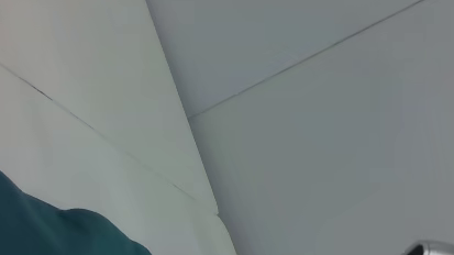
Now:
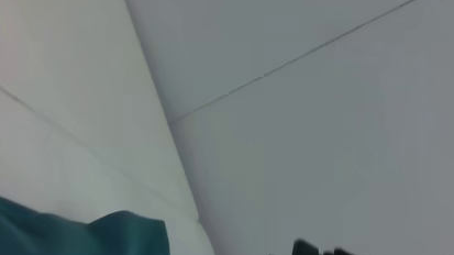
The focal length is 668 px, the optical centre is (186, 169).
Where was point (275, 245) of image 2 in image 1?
[295, 239]
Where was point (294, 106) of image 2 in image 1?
[313, 100]
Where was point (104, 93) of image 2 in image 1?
[126, 89]
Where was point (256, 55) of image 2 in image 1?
[275, 50]
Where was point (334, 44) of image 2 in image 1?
[354, 38]
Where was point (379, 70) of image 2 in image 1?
[399, 64]
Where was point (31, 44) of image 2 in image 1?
[55, 40]
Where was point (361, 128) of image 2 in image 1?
[381, 121]
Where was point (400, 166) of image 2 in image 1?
[421, 160]
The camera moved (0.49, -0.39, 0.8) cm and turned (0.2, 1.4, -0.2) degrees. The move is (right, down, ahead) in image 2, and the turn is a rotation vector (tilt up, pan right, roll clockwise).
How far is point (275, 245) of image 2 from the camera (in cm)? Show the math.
Match in image 1: (295, 239)
Lens distortion: small
With the camera's turn undone = (295, 239) rotated by (-0.2, -1.4, 0.2) degrees = (278, 241)
Shift in y = 241 − 245 = -4 px, too small to triangulate
Depth ≈ 95.4 cm
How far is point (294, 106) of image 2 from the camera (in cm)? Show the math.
Match in image 1: (313, 100)
Lens distortion: small
With the camera's turn undone = (313, 100) rotated by (-0.2, -1.4, 0.2) degrees = (296, 103)
Shift in y = 103 − 106 = -3 px, too small to triangulate
Depth ≈ 100.2 cm
